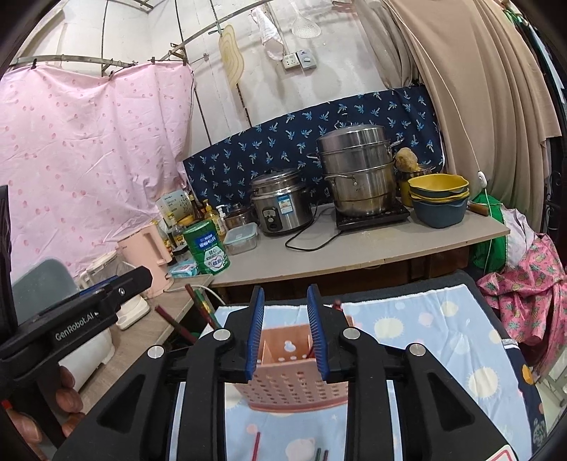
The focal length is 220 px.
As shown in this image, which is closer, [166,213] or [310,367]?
[310,367]

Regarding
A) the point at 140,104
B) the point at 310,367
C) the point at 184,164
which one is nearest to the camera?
the point at 310,367

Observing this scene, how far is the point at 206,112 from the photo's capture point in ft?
3.762

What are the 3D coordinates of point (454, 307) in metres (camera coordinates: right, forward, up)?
(0.361, 0.347, -0.148)

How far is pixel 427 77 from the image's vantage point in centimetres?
63.9

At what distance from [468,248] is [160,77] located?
1.714 m

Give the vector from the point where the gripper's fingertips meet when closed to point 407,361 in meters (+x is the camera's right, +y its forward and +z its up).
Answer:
(0.043, -0.068, -0.008)

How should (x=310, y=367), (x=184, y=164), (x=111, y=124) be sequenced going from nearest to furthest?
(x=310, y=367), (x=111, y=124), (x=184, y=164)

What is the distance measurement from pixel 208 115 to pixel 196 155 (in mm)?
274

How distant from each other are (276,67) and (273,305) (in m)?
1.222

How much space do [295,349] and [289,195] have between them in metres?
0.684

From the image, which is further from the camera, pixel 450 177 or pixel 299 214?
pixel 299 214

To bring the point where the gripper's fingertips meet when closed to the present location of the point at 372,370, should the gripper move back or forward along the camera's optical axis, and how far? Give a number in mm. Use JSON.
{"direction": "back", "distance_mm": 70}

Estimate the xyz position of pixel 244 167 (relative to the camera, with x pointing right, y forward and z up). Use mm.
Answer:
(-222, 1157, 391)

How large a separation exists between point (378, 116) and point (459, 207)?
624 millimetres

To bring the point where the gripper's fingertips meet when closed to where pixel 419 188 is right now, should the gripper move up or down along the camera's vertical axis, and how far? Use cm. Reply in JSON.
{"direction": "up", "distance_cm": 19.6}

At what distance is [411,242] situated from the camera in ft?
1.975

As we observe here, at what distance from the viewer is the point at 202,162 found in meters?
1.189

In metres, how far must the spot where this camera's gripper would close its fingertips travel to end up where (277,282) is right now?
0.577

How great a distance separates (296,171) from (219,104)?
0.726 meters

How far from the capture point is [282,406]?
0.270m

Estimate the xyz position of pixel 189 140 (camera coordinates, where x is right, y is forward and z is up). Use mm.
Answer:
(-614, 1224, 630)

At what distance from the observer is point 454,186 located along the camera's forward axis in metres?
0.608

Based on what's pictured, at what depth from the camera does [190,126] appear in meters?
1.187

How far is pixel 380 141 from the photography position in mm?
654

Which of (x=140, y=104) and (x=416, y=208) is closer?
(x=416, y=208)

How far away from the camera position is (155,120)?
0.904m
